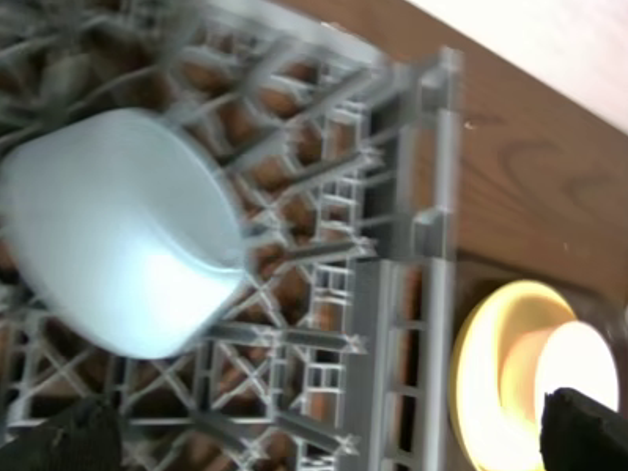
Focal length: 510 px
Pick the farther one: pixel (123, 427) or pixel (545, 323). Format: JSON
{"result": "pixel (545, 323)"}

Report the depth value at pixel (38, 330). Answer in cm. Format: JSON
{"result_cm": 27.0}

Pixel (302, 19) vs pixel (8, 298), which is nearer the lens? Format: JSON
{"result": "pixel (8, 298)"}

